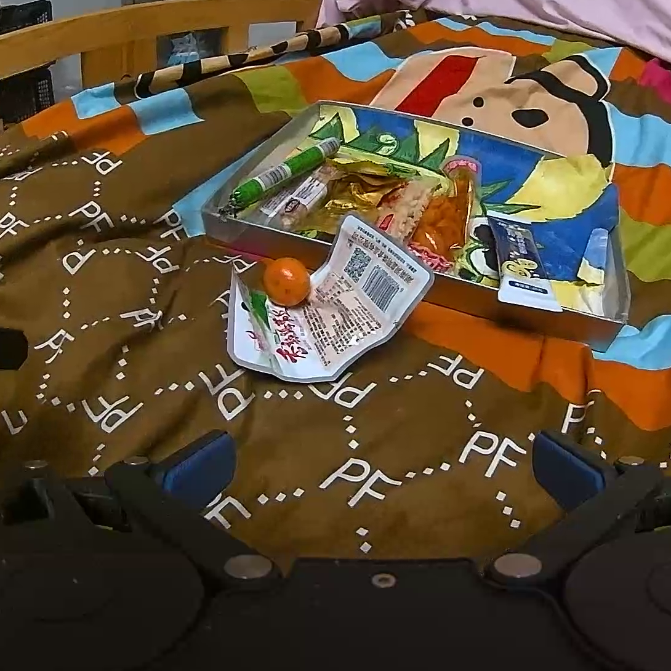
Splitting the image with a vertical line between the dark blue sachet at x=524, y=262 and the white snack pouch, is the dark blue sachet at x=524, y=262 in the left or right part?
Right.
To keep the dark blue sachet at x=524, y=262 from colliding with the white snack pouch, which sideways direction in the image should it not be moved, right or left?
Left.
